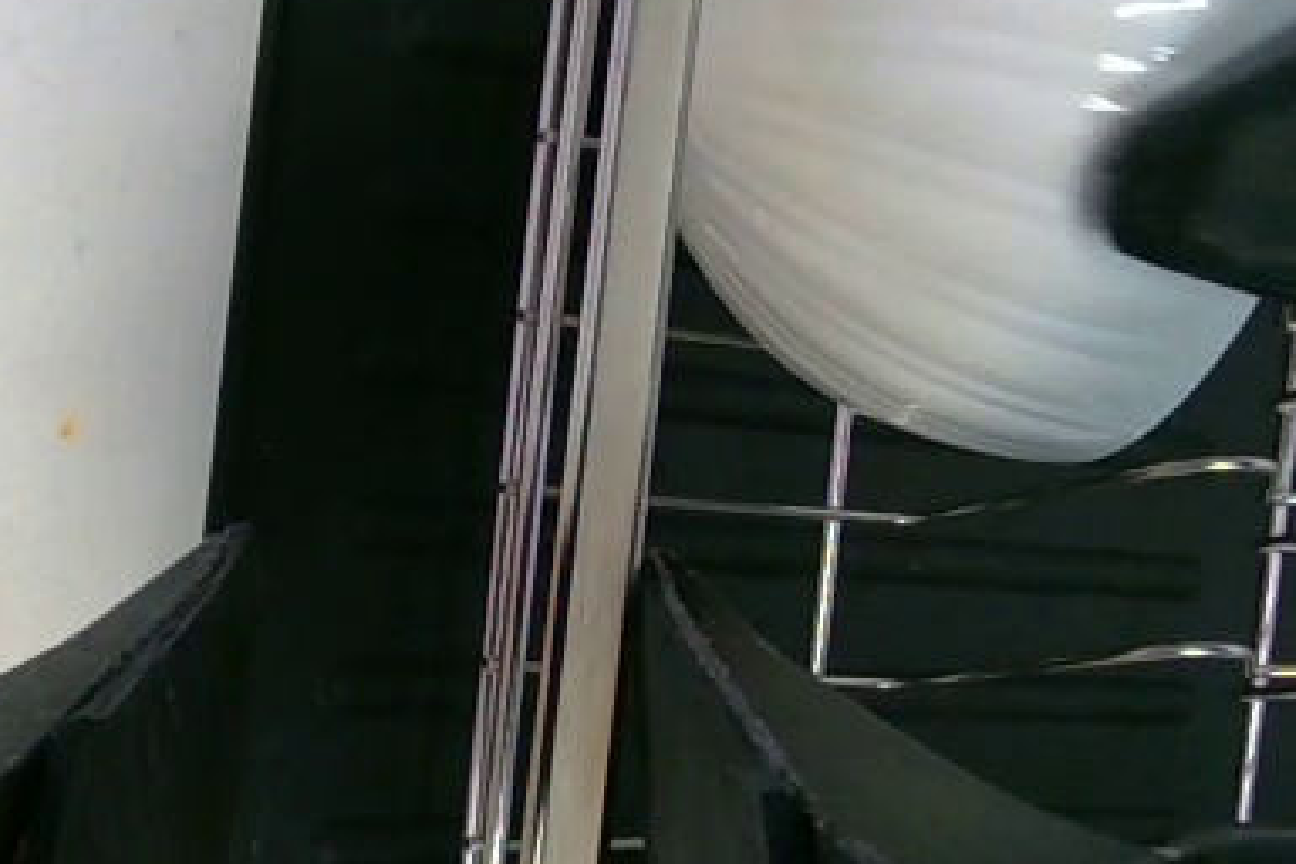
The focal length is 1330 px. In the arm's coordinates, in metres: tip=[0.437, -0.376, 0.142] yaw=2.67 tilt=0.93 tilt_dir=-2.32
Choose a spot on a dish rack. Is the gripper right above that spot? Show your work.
Dish rack: at (602, 325)
Going straight down, the gripper lands at: (293, 518)
Error right in the image ≈ 0.012 m
Error up in the image ≈ 0.027 m
Image right, in the arm's axes = (cos(yaw), sin(yaw)) = (cos(2.67), sin(2.67)) = (-0.891, 0.454)
Image up, in the arm's axes = (-sin(yaw), cos(yaw)) = (-0.454, -0.891)
Move = error right · image right + error up · image up = 0.012 · (-0.891, 0.454) + 0.027 · (-0.454, -0.891) = (-0.023, -0.019) m
New position = tip + move = (0.437, -0.376) + (-0.023, -0.019) = (0.414, -0.395) m
Length of the move = √((-0.023)² + (-0.019)²) = 0.030 m
Lined up (within 0.02 m)? 0.030 ≥ 0.02, so no
